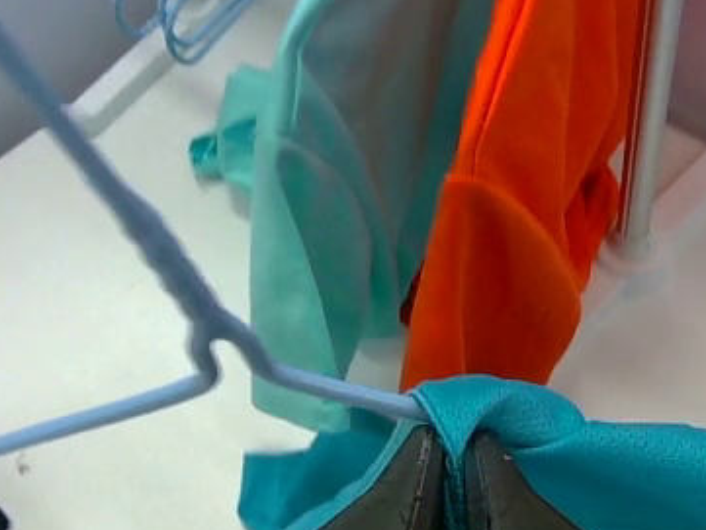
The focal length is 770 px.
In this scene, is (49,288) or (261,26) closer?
(49,288)

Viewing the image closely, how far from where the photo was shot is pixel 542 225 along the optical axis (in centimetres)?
35.2

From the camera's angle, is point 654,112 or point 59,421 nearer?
point 654,112

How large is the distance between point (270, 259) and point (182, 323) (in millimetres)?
305

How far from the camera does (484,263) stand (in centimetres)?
33.6

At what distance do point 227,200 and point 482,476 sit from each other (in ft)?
1.988

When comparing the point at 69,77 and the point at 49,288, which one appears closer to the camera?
the point at 49,288

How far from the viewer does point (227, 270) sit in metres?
0.653

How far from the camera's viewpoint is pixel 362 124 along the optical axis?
380 mm

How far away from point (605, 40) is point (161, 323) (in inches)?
16.05

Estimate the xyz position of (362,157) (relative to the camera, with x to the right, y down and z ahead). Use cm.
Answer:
(0.5, -4.9, 36.5)

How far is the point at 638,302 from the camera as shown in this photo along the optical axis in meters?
0.567

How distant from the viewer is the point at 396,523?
0.307 feet

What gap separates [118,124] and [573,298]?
0.538 metres

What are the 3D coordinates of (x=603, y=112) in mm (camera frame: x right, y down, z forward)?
(131, -80, 400)

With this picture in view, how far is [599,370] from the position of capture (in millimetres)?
539

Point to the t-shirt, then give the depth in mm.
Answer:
[656, 466], 139 mm

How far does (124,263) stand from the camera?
0.675 metres

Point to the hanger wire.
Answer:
[128, 221]
